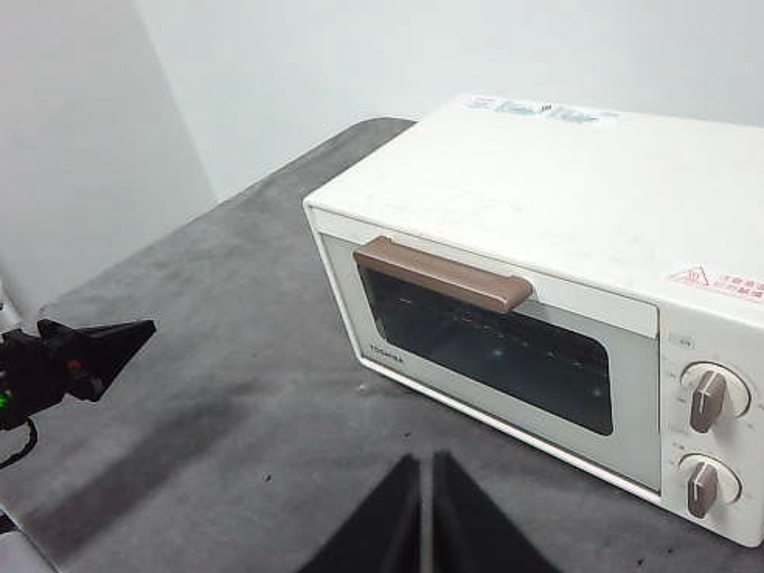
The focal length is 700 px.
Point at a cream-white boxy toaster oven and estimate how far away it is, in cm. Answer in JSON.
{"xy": [638, 291], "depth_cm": 37.8}
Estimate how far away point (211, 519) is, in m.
0.571
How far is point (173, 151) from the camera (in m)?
1.664
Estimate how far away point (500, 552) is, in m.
0.087
